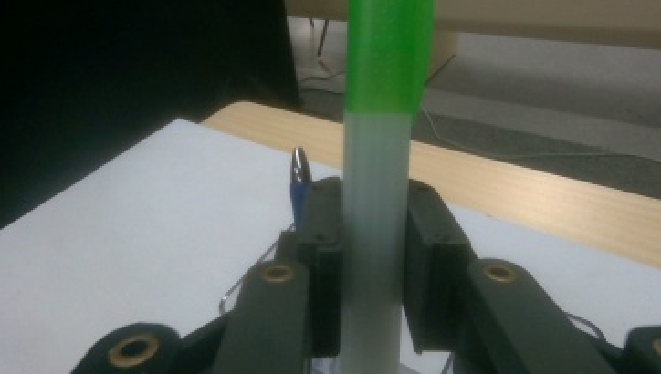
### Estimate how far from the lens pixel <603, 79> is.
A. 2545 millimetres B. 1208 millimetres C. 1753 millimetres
C

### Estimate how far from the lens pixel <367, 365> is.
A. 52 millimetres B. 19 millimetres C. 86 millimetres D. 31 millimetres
C

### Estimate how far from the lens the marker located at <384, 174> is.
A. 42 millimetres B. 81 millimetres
B

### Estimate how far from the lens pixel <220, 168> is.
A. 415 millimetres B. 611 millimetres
A

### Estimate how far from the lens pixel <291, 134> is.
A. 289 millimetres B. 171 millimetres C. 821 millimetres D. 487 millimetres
D

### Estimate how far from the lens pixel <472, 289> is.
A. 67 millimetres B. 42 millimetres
A

